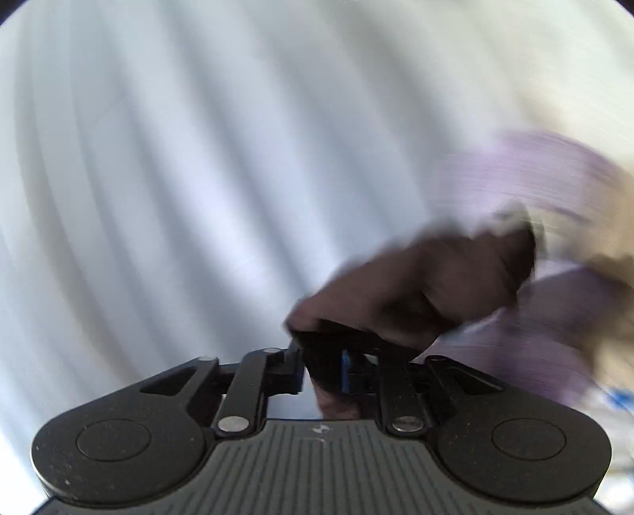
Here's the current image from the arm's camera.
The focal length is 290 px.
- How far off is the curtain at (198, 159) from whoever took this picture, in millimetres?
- 408 millimetres
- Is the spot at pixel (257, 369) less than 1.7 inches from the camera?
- No
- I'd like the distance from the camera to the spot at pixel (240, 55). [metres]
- 0.375 metres
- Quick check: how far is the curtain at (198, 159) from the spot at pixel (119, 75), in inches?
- 10.1 inches
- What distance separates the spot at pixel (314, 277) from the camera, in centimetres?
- 47.7 centimetres
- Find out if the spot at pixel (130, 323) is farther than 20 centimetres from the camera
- Yes
